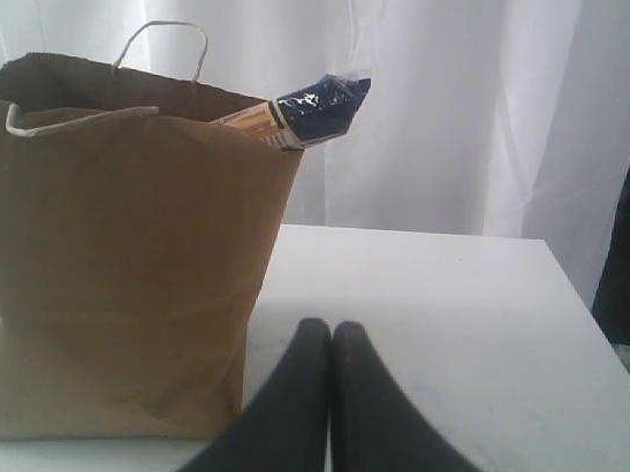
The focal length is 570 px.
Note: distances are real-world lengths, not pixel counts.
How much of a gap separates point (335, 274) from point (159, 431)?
0.939 ft

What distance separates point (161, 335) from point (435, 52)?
0.533m

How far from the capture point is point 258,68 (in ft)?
2.514

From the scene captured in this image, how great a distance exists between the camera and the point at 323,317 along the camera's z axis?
59.2 cm

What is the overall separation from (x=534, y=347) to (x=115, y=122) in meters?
0.441

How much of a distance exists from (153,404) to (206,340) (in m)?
0.066

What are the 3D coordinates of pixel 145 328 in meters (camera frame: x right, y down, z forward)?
(-0.114, 0.062, 0.391)

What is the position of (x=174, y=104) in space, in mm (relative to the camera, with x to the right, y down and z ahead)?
(-119, -112, 484)

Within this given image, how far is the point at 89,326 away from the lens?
38.3cm

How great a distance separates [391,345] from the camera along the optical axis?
21.78 inches

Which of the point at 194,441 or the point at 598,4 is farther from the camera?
the point at 598,4

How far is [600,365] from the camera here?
1.764ft

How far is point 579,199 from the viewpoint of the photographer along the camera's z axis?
2.662ft

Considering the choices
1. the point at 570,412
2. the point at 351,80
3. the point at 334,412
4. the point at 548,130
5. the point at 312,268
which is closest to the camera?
the point at 334,412

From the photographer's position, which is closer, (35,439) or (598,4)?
(35,439)

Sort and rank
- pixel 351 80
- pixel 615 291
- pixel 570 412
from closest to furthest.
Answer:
pixel 351 80 < pixel 570 412 < pixel 615 291

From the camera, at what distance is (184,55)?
0.768m

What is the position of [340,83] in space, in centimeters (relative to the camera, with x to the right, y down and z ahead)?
(1.9, -11.3, 41.6)

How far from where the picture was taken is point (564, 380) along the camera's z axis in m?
0.518

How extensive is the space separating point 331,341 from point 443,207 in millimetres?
762

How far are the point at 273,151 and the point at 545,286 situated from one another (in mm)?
411

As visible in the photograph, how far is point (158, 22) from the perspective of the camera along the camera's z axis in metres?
0.742

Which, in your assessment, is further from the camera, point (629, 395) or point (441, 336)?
point (441, 336)
